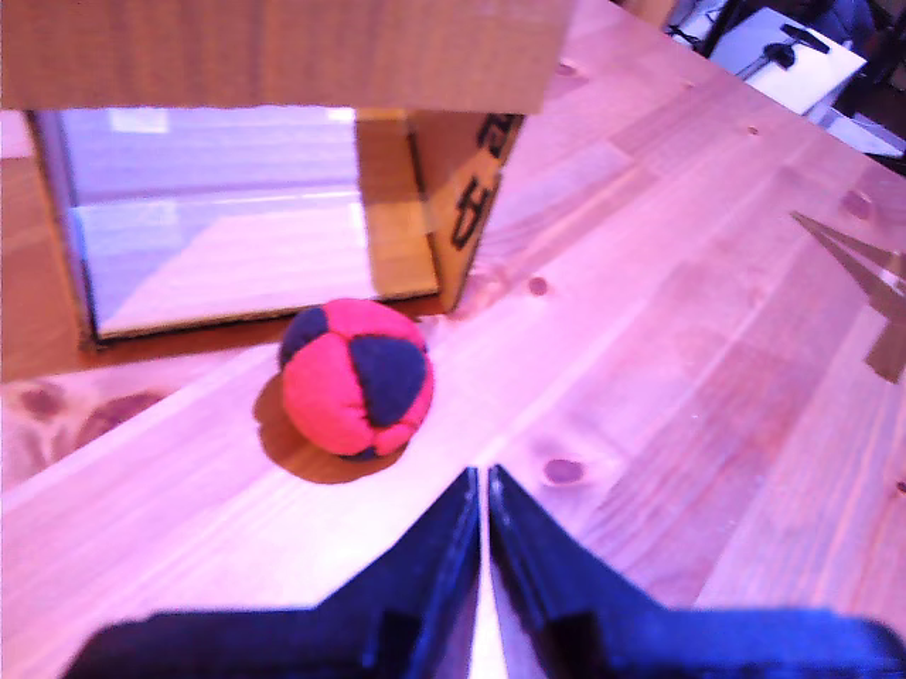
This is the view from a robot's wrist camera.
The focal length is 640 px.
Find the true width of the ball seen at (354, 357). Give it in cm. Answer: I'd put it at 5.1 centimeters.
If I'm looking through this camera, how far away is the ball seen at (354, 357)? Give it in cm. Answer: Looks like 20.4 centimeters.
